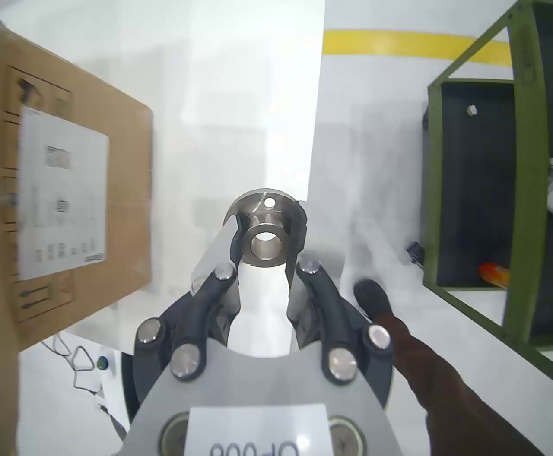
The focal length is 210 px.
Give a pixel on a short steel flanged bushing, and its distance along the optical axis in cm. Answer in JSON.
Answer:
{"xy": [264, 205], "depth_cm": 12.5}

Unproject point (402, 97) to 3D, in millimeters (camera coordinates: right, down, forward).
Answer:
(507, -476, 749)

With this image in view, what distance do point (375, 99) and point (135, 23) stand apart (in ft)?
2.656

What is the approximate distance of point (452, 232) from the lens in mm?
646

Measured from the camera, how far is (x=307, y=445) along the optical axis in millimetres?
42

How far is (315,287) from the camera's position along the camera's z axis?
0.080 metres

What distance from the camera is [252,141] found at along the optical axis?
241mm

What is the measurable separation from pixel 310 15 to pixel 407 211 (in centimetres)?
77.8

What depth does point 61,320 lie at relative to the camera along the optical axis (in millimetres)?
175

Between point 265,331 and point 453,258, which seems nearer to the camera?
point 265,331

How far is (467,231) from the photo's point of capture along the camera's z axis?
2.098ft

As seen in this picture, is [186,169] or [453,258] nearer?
[186,169]

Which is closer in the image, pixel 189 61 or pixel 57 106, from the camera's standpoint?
pixel 57 106

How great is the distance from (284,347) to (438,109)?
809mm

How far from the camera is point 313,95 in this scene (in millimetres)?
223

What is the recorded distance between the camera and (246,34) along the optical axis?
22.8 centimetres

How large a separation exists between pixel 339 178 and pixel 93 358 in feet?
5.259

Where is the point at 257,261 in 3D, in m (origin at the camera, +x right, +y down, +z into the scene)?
(-0.008, 0.026, 0.135)
